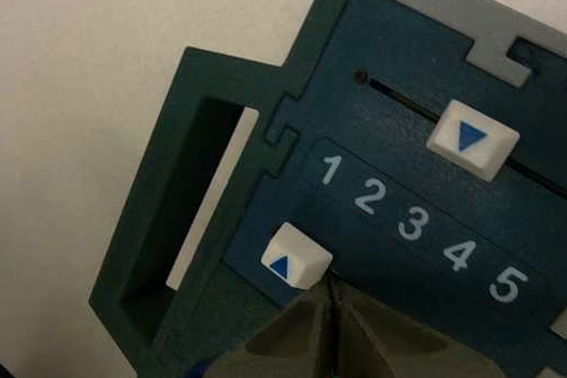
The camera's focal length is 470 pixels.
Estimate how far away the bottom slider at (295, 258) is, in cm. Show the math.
Physical size ≈ 1.5 cm
Opposite edges: (281, 279), (310, 239)
Apparent size = √((310 − 281)² + (279 − 239)²) = 49 px
Distance from the camera = focal length × physical size ÷ apparent size = 470 × 1.5 ÷ 49 = 14.4 cm
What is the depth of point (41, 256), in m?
0.34
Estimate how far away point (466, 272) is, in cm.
13.0
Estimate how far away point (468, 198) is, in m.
0.13
